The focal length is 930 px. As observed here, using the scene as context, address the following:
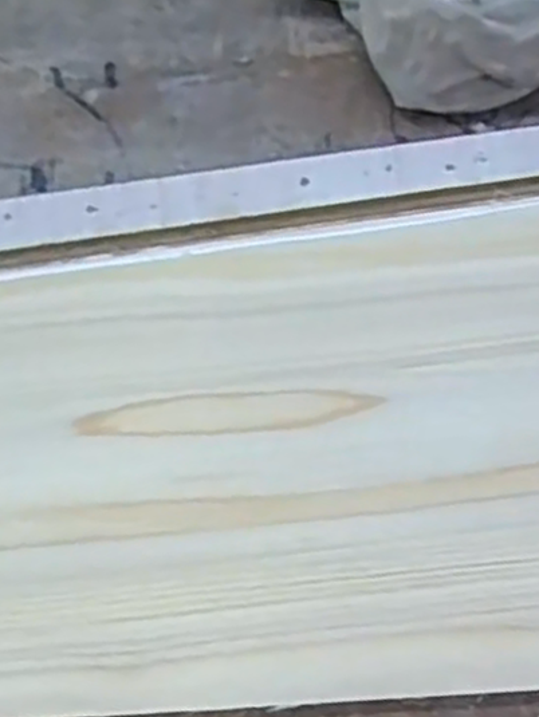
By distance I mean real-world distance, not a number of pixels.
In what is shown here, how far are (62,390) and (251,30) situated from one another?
0.209 meters

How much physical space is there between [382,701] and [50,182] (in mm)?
292

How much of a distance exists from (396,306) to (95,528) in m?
0.167

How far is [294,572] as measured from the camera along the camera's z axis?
393 millimetres

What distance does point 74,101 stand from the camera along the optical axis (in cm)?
49.6

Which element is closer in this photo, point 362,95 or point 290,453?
point 290,453

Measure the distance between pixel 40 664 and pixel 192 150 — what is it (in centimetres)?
25.2

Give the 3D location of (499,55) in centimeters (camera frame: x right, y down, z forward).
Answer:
(10.9, -14.0, 44.7)

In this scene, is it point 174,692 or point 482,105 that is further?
point 482,105

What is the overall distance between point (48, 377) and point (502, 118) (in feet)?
0.831

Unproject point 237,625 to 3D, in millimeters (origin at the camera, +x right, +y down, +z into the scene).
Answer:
(-13, 113, 388)

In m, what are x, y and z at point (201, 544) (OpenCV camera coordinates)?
(-0.029, 0.082, 0.405)

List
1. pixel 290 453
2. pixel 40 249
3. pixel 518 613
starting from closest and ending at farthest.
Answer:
pixel 518 613 → pixel 290 453 → pixel 40 249

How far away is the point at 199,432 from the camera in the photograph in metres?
0.426

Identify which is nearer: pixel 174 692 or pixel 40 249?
pixel 174 692

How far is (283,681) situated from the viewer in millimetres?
377

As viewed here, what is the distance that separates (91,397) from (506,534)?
194mm

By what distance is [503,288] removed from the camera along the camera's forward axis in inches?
16.81

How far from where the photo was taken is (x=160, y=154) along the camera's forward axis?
482 millimetres

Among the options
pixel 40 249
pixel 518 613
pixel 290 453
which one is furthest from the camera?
pixel 40 249

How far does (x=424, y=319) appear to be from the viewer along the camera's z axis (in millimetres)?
428

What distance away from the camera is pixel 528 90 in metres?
0.466

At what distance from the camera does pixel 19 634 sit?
1.300ft
